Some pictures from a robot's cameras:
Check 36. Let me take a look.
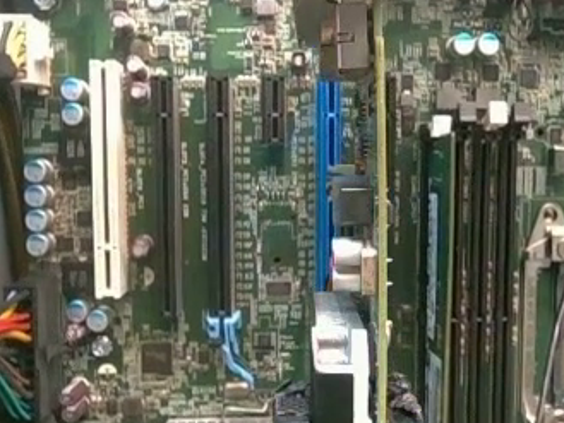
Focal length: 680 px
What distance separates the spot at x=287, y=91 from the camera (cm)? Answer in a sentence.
In this image, the depth of the spot at x=287, y=91 is roughly 25.6 centimeters.
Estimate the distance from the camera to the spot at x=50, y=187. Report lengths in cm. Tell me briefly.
The spot at x=50, y=187 is at a depth of 25.7 centimeters.
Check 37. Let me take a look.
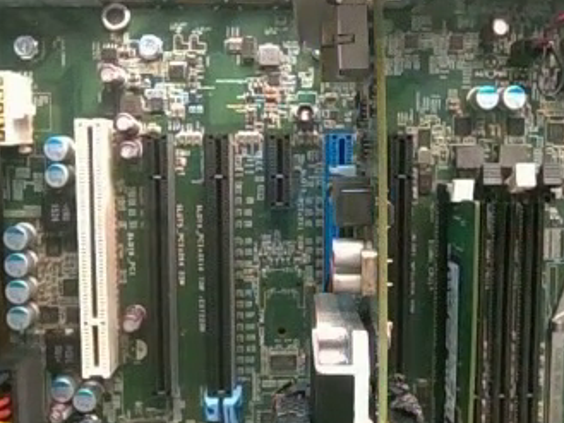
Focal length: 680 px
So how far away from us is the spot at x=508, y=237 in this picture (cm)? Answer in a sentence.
The camera sees the spot at x=508, y=237 at a depth of 23.2 centimeters.
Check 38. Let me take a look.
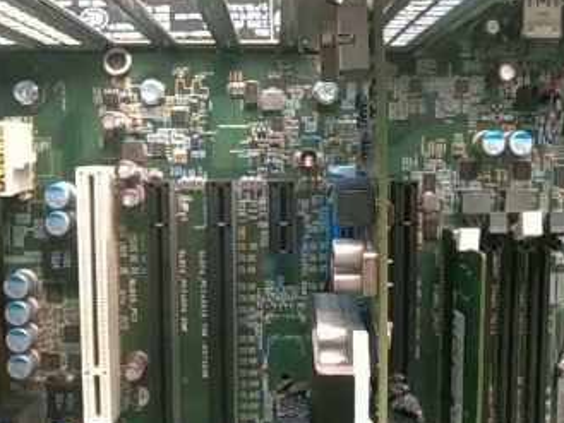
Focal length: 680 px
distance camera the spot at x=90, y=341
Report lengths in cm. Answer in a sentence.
Looking through the camera, the spot at x=90, y=341 is about 22.3 centimeters away.
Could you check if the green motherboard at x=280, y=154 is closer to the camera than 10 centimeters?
No.
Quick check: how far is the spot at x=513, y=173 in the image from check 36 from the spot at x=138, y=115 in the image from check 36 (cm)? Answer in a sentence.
The vector from the spot at x=513, y=173 in the image from check 36 to the spot at x=138, y=115 in the image from check 36 has a length of 14.4 centimeters.
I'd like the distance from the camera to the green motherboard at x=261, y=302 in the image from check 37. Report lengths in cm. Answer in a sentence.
The distance from the camera to the green motherboard at x=261, y=302 in the image from check 37 comes out to 23.9 centimeters.
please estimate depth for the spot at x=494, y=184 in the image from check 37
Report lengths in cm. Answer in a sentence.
The depth at the spot at x=494, y=184 in the image from check 37 is 21.6 centimeters.
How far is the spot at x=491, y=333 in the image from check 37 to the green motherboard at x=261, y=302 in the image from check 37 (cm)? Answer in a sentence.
The straight-line distance between the spot at x=491, y=333 in the image from check 37 and the green motherboard at x=261, y=302 in the image from check 37 is 8.2 centimeters.
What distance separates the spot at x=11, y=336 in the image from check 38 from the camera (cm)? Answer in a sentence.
The spot at x=11, y=336 in the image from check 38 sits 22.7 centimeters from the camera.
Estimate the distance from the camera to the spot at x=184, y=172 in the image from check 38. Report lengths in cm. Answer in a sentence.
Along the camera's viewing axis, the spot at x=184, y=172 in the image from check 38 is 23.1 centimeters out.
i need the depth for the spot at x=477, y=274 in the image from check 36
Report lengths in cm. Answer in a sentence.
The depth of the spot at x=477, y=274 in the image from check 36 is 25.9 centimeters.
